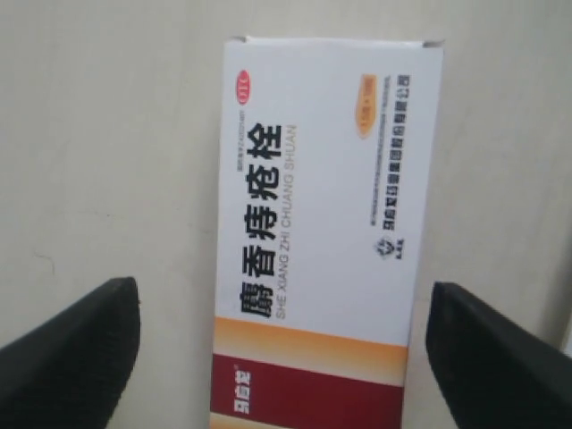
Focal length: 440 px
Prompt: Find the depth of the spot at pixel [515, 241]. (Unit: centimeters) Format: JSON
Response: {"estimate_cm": 14.2}

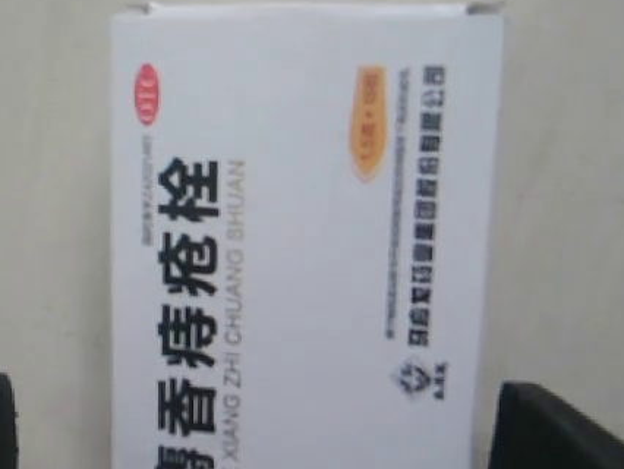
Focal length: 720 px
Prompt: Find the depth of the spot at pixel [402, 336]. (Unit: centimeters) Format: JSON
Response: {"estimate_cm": 10.9}

